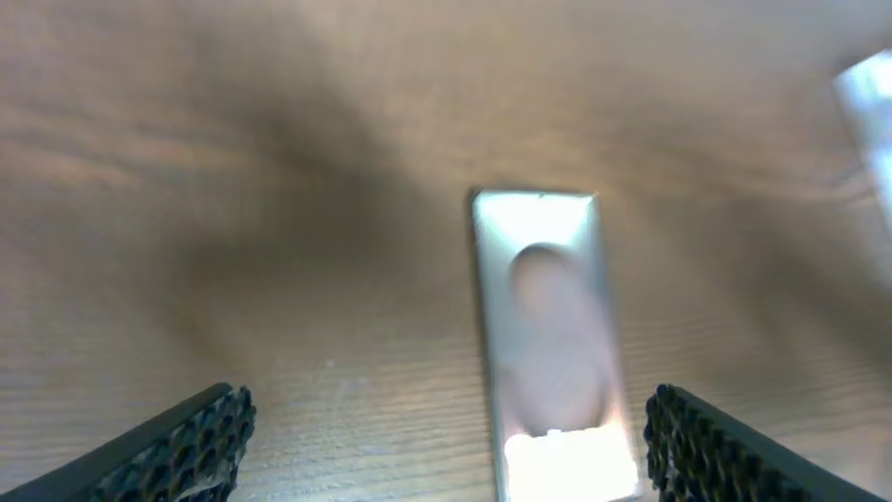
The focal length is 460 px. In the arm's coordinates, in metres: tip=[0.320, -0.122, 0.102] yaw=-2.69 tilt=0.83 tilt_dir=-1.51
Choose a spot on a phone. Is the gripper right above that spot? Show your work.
Phone: at (565, 455)
Going straight down, the gripper lands at: (347, 400)
Offset right in the image ≈ 0.105 m
Offset up in the image ≈ -0.026 m
Image right, in the arm's axes = (cos(yaw), sin(yaw)) = (cos(-2.69), sin(-2.69)) = (-0.900, -0.436)
Image up, in the arm's axes = (-sin(yaw), cos(yaw)) = (0.436, -0.900)
Move = offset right × image right + offset up × image up = 0.105 × (-0.900, -0.436) + (-0.026) × (0.436, -0.900) = (-0.106, -0.022) m
Target = tip + move = (0.320, -0.122) + (-0.106, -0.022) = (0.214, -0.144) m
Length of the move = √((-0.106)² + (-0.022)²) = 0.108 m
Lined up (within 0.02 m)? 0.108 ≥ 0.02, so no
